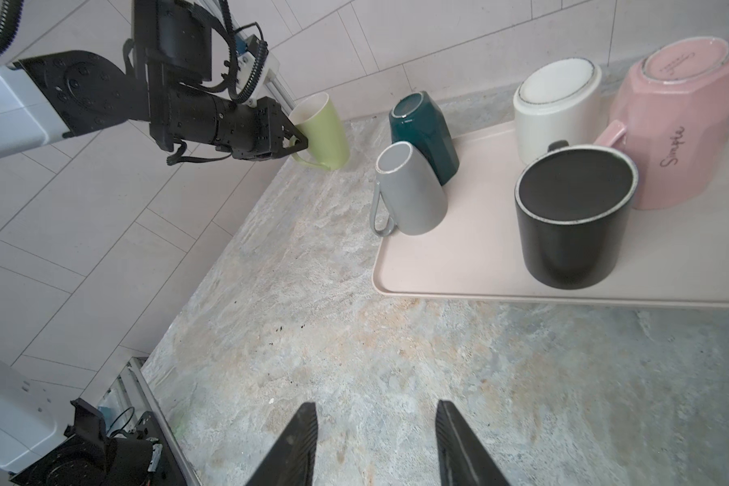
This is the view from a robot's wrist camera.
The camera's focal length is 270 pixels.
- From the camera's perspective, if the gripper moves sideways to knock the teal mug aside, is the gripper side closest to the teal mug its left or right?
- Right.
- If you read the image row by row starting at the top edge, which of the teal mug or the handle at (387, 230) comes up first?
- The teal mug.
